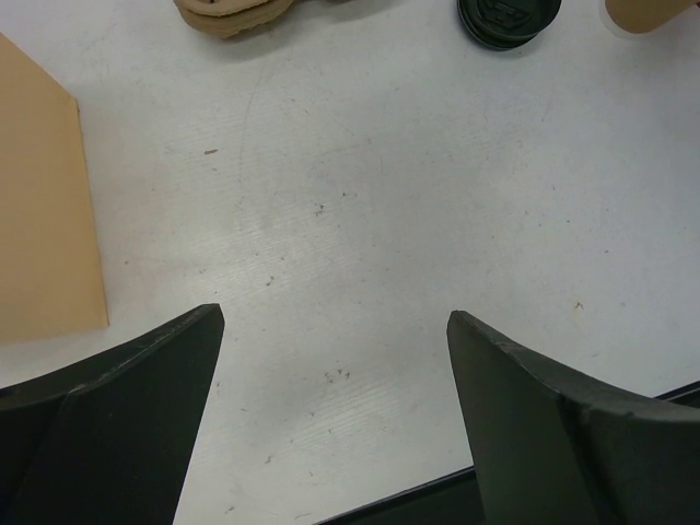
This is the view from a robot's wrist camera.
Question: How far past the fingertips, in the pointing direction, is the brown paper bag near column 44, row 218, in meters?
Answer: About 0.133 m

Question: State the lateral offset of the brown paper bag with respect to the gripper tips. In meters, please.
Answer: 0.212 m left

